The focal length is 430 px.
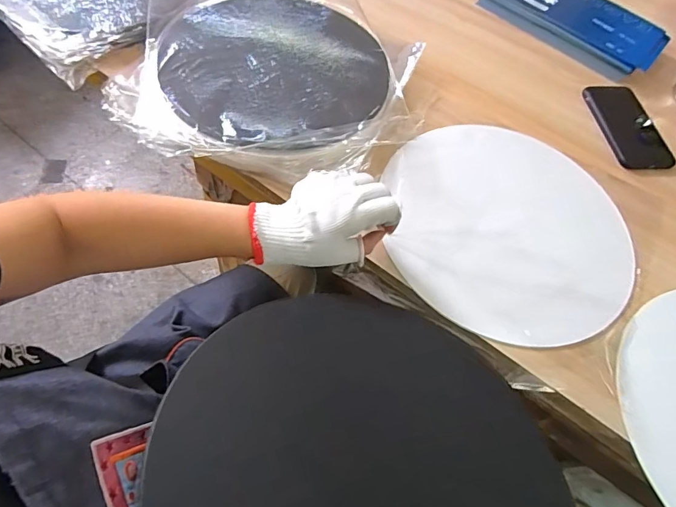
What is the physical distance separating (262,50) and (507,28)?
41.2cm

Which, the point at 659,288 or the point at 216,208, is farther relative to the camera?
the point at 659,288

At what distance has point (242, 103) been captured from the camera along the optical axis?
1.707 feet

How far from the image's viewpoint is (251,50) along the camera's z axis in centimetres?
55.7

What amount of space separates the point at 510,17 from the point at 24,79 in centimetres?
166.2

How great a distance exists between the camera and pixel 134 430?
28.9 centimetres

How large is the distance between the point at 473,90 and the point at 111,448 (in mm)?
634

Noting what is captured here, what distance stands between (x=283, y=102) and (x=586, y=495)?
77.7 cm

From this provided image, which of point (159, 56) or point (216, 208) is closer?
point (216, 208)

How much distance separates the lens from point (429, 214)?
50.7 centimetres

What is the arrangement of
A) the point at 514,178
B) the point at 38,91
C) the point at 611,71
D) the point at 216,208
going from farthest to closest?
the point at 38,91 > the point at 611,71 > the point at 514,178 > the point at 216,208

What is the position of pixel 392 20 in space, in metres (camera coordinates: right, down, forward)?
(0.086, -0.380, 0.700)

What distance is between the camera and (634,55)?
680mm

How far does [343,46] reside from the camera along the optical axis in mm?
588

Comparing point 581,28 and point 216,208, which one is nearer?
point 216,208

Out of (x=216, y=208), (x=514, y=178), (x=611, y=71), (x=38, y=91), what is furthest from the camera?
(x=38, y=91)

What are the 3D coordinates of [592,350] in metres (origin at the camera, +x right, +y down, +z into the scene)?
(0.258, 0.099, 0.469)

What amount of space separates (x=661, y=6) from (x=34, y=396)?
1093 millimetres

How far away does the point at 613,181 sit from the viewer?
59.2 cm

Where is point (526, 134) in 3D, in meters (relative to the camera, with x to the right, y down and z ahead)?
(0.259, -0.166, 0.620)

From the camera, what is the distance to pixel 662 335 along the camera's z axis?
0.52 metres

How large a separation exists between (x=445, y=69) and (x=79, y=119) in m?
1.41

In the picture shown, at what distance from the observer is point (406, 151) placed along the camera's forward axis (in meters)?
0.55
